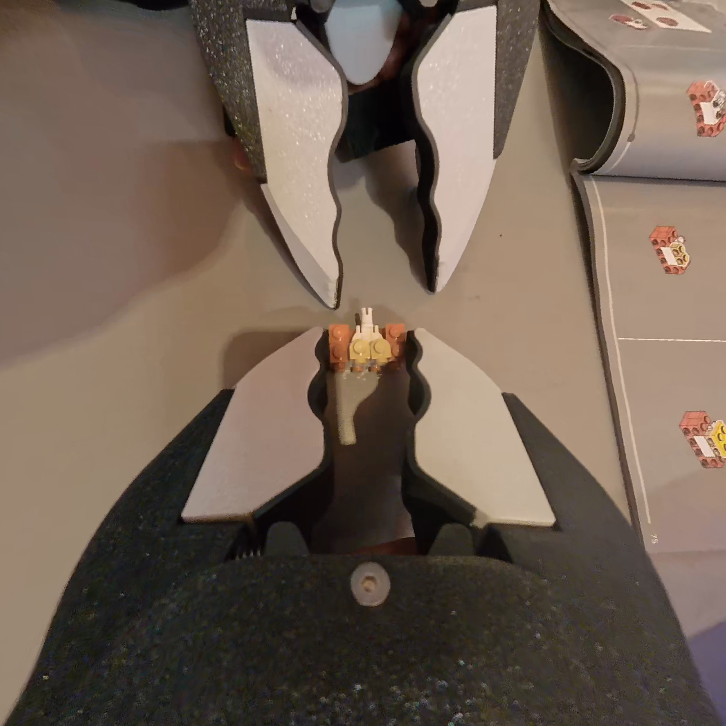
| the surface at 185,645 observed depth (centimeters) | 4 |
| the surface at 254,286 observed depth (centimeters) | 15 |
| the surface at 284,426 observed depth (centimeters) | 8 |
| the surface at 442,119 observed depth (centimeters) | 11 |
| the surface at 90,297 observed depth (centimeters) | 15 |
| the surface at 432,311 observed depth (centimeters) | 16 |
